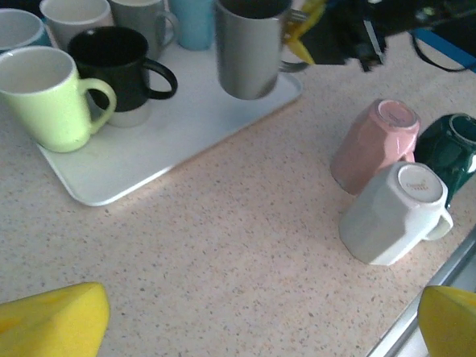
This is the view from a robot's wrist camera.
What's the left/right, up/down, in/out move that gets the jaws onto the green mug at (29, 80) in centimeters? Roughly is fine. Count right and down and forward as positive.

(-26, -2, +29)

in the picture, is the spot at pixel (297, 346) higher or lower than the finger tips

lower

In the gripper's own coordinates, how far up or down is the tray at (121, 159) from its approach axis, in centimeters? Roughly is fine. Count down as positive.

+8

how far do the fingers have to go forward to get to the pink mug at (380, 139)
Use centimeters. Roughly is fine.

27

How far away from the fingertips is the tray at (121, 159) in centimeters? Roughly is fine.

36

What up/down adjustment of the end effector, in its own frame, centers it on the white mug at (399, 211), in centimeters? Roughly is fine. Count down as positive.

+8

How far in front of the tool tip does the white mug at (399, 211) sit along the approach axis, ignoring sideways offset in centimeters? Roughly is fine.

18

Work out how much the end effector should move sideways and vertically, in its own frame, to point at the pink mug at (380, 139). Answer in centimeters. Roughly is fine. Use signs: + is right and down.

(+13, +4)

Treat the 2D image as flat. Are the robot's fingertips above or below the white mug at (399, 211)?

below

